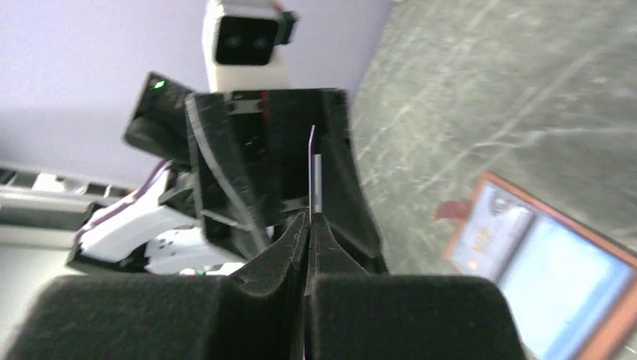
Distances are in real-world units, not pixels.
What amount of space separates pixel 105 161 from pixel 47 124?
117 mm

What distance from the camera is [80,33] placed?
0.521 meters

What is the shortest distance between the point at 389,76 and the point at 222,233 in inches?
16.96

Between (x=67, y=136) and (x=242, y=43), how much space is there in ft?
2.016

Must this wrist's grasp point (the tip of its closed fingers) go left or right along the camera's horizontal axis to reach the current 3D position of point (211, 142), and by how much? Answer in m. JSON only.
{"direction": "left", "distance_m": 0.061}

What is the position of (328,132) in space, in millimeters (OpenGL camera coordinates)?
(3, 33, -234)

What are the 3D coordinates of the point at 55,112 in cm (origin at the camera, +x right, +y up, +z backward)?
(-49.9, 12.3, -59.7)

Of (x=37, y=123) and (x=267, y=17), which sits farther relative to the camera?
(x=37, y=123)

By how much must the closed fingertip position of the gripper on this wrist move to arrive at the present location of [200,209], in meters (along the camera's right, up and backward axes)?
(-0.074, -0.002, -0.062)

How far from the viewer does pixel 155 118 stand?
0.844 ft

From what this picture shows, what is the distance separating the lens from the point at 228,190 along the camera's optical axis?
188 mm

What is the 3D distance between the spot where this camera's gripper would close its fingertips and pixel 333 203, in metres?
0.074

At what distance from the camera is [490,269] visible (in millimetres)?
294

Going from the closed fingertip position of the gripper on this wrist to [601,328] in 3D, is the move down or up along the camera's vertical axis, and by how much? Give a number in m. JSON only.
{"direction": "down", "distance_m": 0.081}

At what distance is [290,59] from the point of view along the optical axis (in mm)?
614

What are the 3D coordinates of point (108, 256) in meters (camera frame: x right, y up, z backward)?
(-0.291, -0.105, -0.436)

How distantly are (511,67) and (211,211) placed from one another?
30.8cm

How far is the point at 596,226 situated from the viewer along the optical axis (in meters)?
0.230

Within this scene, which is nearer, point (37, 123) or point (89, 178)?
point (37, 123)

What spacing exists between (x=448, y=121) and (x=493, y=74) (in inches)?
2.85

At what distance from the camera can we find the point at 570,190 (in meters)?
0.250

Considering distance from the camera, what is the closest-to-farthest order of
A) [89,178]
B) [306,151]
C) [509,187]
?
[306,151], [509,187], [89,178]

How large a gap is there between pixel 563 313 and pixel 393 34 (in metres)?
0.475

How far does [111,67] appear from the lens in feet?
1.843

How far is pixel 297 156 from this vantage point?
237 mm

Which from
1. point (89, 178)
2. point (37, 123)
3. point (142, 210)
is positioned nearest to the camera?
point (142, 210)

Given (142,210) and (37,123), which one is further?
(37,123)
